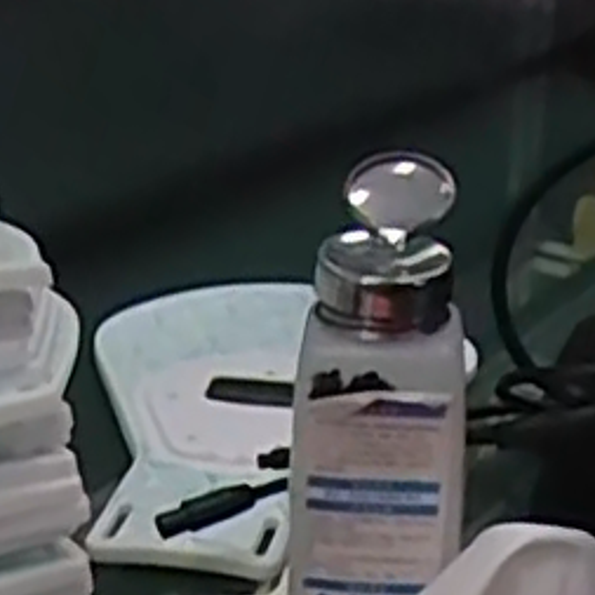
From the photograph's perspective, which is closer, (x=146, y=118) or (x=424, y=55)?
(x=424, y=55)

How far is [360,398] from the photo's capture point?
380 millimetres

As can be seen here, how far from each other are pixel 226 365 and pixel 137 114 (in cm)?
136.9

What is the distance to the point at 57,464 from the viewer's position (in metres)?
0.388

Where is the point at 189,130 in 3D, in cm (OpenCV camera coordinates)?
(-14.5, -22.3, 183.3)

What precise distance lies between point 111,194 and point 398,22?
77.6 cm

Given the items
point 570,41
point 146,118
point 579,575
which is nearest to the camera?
point 579,575

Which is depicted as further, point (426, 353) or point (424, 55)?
point (424, 55)

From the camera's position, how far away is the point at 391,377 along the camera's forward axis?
377 millimetres

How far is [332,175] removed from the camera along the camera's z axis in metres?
1.630

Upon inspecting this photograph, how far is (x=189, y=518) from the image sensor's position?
43.3 centimetres

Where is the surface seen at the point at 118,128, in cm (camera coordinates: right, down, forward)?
(-25.9, -24.5, 199.1)

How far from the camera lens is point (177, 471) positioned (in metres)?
0.513

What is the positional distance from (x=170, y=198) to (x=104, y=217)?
0.566 feet

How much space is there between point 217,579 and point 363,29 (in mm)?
1003

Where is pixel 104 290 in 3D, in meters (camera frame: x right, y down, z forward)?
(-0.296, -0.010, 2.087)

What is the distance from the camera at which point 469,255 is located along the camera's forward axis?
1449 millimetres

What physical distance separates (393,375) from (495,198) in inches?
42.36

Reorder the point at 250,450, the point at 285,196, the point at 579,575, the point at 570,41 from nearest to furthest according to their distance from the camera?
1. the point at 579,575
2. the point at 250,450
3. the point at 570,41
4. the point at 285,196

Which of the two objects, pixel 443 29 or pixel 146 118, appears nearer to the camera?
pixel 443 29

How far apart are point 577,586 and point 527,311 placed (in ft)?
3.485

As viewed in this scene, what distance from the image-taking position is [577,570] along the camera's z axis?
0.368 meters

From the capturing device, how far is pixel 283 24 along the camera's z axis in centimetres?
153.0
